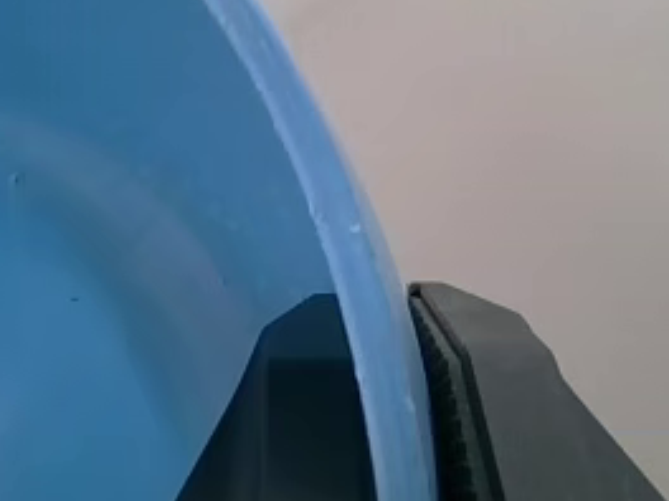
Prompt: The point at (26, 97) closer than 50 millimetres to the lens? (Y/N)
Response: N

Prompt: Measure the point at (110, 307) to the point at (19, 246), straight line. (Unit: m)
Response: Just about 0.016 metres.

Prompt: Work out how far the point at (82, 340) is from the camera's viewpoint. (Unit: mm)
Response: 128 millimetres from the camera.

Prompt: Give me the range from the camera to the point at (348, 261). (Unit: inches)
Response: 2.7 inches or so.

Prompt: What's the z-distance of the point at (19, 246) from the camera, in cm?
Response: It's 13.1 centimetres away.

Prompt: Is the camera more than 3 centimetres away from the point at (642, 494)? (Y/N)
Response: Y

